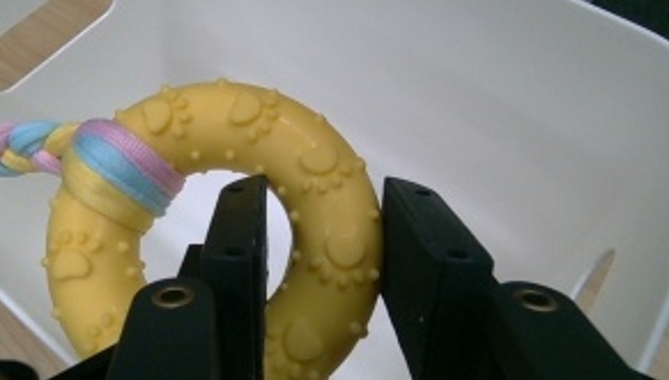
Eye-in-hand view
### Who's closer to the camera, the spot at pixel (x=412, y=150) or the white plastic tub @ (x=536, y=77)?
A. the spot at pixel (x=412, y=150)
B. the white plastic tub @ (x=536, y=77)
B

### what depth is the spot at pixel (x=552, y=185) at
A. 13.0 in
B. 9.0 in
B

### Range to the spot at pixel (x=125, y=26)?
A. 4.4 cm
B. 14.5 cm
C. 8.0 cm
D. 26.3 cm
D

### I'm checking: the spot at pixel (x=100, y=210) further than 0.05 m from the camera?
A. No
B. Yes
B

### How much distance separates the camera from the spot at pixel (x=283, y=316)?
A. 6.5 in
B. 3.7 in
B

